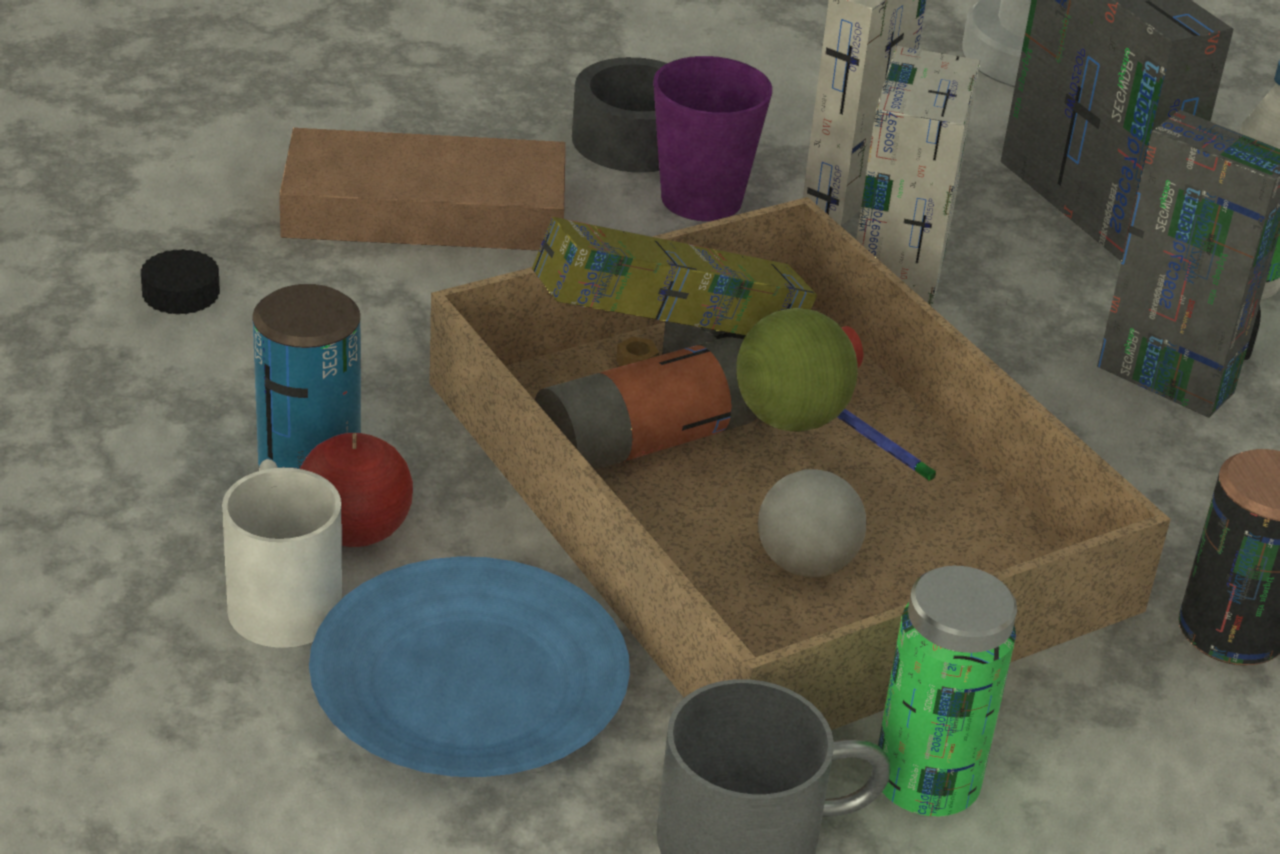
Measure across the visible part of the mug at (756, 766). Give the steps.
Physical size ≈ 12.6 cm
Edge pixels: (663, 766), (889, 766)
Size in pixels = 889 - 663 = 226 px
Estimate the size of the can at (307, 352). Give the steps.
Physical size ≈ 10.8 cm
Edge pixels: (307, 284), (307, 456)
Size in pixels = 456 - 284 = 172 px
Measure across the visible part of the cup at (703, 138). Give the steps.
Physical size ≈ 7.6 cm
Edge pixels: (657, 138), (759, 138)
Size in pixels = 759 - 657 = 102 px
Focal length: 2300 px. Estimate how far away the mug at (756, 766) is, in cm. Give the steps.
Distance = focal length * physical size / size in pixels = 2300 * 12.6 / 226 = 128.2 cm
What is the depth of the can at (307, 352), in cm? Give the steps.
Distance = focal length * physical size / size in pixels = 2300 * 10.8 / 172 = 144.4 cm
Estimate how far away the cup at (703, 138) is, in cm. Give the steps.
Distance = focal length * physical size / size in pixels = 2300 * 7.6 / 102 = 171.4 cm
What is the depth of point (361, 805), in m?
1.26
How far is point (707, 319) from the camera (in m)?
1.51
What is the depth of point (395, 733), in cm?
129.3
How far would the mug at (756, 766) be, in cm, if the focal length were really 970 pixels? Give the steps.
Distance = focal length * physical size / size in pixels = 970 * 12.6 / 226 = 54.1 cm
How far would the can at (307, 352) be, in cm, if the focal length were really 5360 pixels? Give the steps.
Distance = focal length * physical size / size in pixels = 5360 * 10.8 / 172 = 336.6 cm
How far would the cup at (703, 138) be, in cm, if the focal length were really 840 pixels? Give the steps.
Distance = focal length * physical size / size in pixels = 840 * 7.6 / 102 = 62.6 cm
